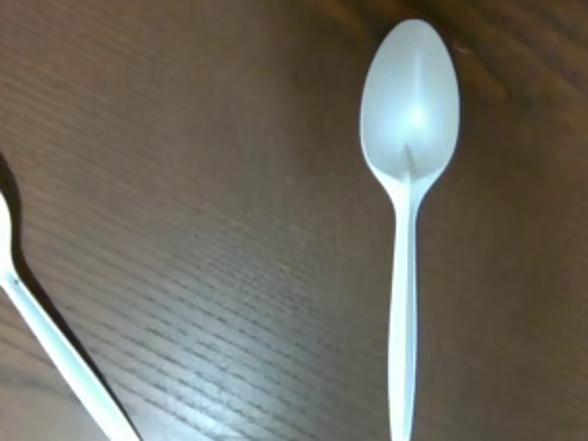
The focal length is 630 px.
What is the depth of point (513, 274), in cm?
26.2
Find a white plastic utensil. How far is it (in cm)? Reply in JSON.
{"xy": [410, 96], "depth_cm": 23.8}
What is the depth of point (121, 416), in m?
0.270
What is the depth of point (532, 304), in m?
0.264
